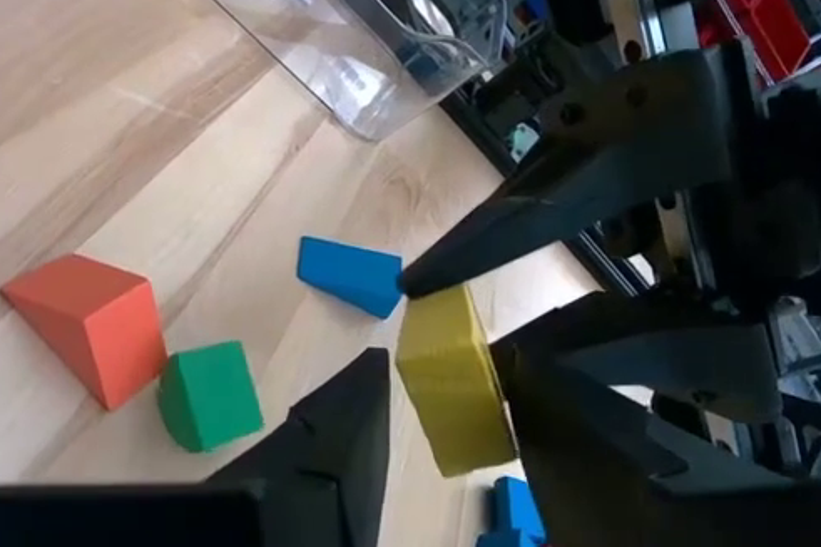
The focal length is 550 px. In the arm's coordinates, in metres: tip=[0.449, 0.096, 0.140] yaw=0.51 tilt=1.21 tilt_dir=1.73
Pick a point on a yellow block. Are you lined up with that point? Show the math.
Yellow block: at (443, 350)
Where the gripper would land if it went straight down: (148, 525)
Offset right in the image ≈ -0.010 m (measured in the arm's xy plane; from this camera angle, the point appears right of the landing spot)
Offset up in the image ≈ -0.005 m (measured in the arm's xy plane; from this camera angle, the point appears above the landing spot)
Image right, in the arm's axes = (cos(yaw), sin(yaw)) = (cos(0.51), sin(0.51)) = (0.873, 0.488)
Image up, in the arm's axes = (-sin(yaw), cos(yaw)) = (-0.488, 0.873)
Move = offset right × image right + offset up × image up = -0.010 × (0.873, 0.488) + (-0.005) × (-0.488, 0.873) = (-0.006, -0.009) m
New position = tip + move = (0.449, 0.096) + (-0.006, -0.009) = (0.443, 0.087) m
Distance to move = √((-0.006)² + (-0.009)²) = 0.011 m
Lined up (within 0.02 m)? 0.011 < 0.02, so yes
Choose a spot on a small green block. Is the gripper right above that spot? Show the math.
Small green block: at (209, 402)
Where the gripper would land if it went straight down: (148, 525)
Offset right in the image ≈ 0.003 m
Offset up in the image ≈ 0.040 m
Image right, in the arm's axes = (cos(yaw), sin(yaw)) = (cos(0.51), sin(0.51)) = (0.873, 0.488)
Image up, in the arm's axes = (-sin(yaw), cos(yaw)) = (-0.488, 0.873)
Move = offset right × image right + offset up × image up = 0.003 × (0.873, 0.488) + 0.040 × (-0.488, 0.873) = (-0.017, 0.036) m
New position = tip + move = (0.449, 0.096) + (-0.017, 0.036) = (0.432, 0.132) m
Distance to move = √((-0.017)² + 0.036²) = 0.040 m
Lined up (within 0.02 m)? 0.040 ≥ 0.02, so no
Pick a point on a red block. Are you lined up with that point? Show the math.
Red block: at (82, 301)
Where the gripper would land if it went straight down: (148, 525)
Offset right in the image ≈ -0.052 m
Offset up in the image ≈ 0.059 m
Image right, in the arm's axes = (cos(yaw), sin(yaw)) = (cos(0.51), sin(0.51)) = (0.873, 0.488)
Image up, in the arm's axes = (-sin(yaw), cos(yaw)) = (-0.488, 0.873)
Move = offset right × image right + offset up × image up = -0.052 × (0.873, 0.488) + 0.059 × (-0.488, 0.873) = (-0.074, 0.026) m
New position = tip + move = (0.449, 0.096) + (-0.074, 0.026) = (0.375, 0.122) m
Distance to move = √((-0.074)² + 0.026²) = 0.078 m
Lined up (within 0.02 m)? 0.078 ≥ 0.02, so no
